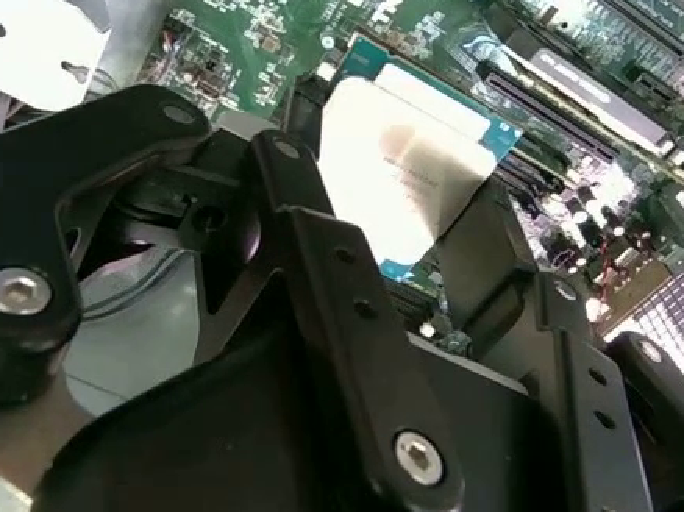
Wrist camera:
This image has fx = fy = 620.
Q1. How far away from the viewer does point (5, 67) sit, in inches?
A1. roughly 9.0 in

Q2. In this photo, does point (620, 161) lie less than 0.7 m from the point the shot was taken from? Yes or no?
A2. yes

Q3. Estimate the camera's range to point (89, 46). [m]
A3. roughly 0.224 m

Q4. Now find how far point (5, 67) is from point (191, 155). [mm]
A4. roughly 170 mm

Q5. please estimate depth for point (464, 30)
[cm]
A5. roughly 29.9 cm

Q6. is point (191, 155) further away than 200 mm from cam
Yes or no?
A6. no

